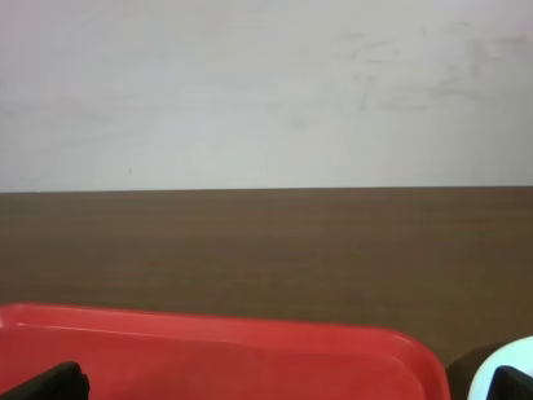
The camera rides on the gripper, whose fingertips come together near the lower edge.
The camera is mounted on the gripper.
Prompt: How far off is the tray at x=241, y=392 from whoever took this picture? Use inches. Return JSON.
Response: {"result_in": 12.0}

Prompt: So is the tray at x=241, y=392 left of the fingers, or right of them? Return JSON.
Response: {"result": "left"}

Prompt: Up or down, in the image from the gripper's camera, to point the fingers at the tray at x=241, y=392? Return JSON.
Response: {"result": "down"}

